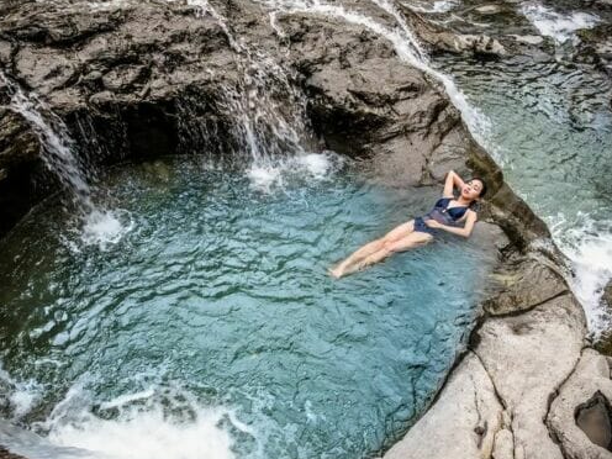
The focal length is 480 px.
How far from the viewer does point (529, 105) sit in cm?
1081

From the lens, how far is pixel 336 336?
612cm

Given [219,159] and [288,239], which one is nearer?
[288,239]

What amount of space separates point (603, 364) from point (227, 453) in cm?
423

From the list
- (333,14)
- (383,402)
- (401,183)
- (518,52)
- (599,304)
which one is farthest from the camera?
(518,52)

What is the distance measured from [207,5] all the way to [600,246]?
8.12m

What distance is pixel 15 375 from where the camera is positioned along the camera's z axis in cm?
542

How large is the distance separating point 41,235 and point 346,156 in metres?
5.26

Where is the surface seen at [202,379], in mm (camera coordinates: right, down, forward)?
(-1218, 1770, 5568)

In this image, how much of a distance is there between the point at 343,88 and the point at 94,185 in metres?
4.74

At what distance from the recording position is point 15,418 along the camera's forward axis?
5.00 metres

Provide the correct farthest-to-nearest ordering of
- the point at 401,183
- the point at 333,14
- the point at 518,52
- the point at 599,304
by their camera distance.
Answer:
the point at 518,52
the point at 333,14
the point at 401,183
the point at 599,304

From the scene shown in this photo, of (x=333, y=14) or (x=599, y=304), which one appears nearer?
(x=599, y=304)

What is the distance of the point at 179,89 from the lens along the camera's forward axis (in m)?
8.24

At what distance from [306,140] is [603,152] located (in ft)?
19.4

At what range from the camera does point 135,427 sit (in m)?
5.08

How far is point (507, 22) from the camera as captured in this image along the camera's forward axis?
1410 cm

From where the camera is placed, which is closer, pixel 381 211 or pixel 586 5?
pixel 381 211

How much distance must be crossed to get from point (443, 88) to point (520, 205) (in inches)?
125

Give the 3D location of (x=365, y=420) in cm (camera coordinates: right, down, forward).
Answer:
(66, 213, 533)

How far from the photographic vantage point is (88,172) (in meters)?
7.86

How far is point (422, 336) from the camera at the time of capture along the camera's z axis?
610cm

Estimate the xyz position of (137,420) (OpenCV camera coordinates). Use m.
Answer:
(-1.85, 2.10, 5.14)
